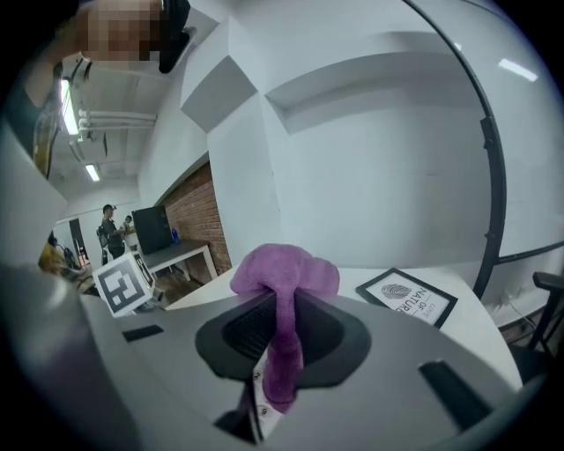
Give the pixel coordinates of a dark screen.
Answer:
(152, 230)

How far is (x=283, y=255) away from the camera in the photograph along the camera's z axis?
0.11 meters

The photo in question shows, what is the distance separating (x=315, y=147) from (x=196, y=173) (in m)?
1.12

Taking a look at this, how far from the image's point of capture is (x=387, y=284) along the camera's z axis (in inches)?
10.73

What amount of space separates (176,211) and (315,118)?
2052 millimetres

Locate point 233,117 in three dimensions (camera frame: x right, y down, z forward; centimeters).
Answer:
(-24.4, -48.9, 50.8)

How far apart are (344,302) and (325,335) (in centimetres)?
2.3

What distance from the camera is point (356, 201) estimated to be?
516mm

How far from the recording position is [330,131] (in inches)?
19.58

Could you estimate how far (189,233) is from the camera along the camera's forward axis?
58.54 inches

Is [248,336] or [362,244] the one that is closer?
[248,336]

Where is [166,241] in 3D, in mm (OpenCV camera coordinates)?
(-1415, 242, 1264)

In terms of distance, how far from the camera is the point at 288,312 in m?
0.10

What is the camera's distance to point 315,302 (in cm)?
7.8

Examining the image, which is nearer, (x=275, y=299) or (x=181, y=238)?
(x=275, y=299)

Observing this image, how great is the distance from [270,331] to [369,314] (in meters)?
0.08

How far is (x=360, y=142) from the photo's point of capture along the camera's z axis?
45.1cm
